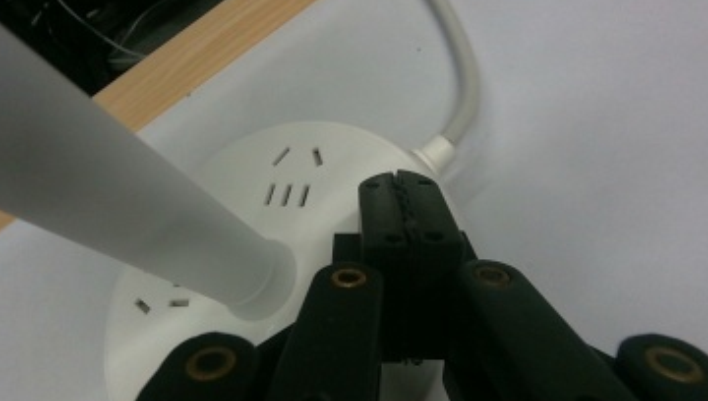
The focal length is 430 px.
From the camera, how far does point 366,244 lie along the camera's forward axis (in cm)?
8.0

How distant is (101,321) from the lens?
18.1 centimetres

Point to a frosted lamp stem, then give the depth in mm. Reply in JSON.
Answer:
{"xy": [85, 185], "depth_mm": 69}

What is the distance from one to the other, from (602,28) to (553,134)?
5.1cm

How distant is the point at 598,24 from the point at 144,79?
269 millimetres

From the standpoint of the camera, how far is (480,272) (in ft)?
0.250

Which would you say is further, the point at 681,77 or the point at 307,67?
the point at 307,67

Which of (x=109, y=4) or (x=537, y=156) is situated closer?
(x=537, y=156)

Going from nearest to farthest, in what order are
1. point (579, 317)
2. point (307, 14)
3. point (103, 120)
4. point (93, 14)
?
1. point (103, 120)
2. point (579, 317)
3. point (307, 14)
4. point (93, 14)

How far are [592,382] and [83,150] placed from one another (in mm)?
79

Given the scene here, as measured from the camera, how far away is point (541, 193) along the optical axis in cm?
13.9

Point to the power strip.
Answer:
(233, 215)

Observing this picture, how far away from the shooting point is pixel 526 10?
17.6cm

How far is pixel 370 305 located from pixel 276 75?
170 millimetres

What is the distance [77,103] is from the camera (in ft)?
0.217

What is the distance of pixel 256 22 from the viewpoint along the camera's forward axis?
10.77 inches

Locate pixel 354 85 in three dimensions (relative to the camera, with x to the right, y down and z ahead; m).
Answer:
(0.000, -0.051, 0.190)

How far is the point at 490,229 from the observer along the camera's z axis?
14.0 centimetres

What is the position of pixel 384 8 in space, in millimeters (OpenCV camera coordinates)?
(15, -93, 205)
